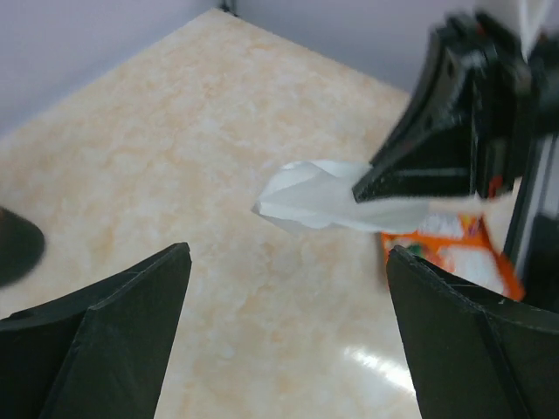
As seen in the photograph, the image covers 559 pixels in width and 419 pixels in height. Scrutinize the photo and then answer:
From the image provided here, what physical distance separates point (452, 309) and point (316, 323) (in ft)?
1.08

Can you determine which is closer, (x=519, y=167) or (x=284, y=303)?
(x=519, y=167)

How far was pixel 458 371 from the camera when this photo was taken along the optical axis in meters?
0.09

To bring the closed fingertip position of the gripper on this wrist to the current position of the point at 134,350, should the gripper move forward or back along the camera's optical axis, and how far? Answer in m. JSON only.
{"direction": "back", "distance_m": 0.052}

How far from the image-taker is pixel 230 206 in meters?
0.47

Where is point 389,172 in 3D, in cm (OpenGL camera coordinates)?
(7.2, 2.6, -23.2)

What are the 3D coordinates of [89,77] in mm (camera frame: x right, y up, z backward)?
(-336, 230, -584)

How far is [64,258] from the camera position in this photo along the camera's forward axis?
0.41 metres

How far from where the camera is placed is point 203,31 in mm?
694

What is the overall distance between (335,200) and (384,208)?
0.04 metres

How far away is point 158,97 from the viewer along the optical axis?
576mm

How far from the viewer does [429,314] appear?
0.340ft

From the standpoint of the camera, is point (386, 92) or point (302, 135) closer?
point (302, 135)

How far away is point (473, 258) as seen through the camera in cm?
42.7

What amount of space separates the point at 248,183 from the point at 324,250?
147mm

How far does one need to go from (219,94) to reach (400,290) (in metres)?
0.54

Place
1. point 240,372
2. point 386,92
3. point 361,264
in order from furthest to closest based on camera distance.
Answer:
point 386,92 → point 361,264 → point 240,372

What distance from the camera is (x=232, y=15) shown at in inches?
29.13

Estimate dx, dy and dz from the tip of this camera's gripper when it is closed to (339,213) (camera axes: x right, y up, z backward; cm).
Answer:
(3.9, 1.7, -9.9)

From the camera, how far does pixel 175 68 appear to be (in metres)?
0.62

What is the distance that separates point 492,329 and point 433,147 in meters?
0.16

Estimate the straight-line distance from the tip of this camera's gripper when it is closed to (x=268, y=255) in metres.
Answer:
0.29

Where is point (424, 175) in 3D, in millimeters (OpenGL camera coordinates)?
(95, 23, -231)

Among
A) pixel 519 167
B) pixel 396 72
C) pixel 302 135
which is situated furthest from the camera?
pixel 396 72

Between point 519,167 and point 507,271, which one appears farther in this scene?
point 507,271

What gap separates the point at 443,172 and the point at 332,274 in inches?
9.42

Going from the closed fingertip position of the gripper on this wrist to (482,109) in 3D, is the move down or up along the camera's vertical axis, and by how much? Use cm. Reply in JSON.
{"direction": "up", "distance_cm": 7.3}
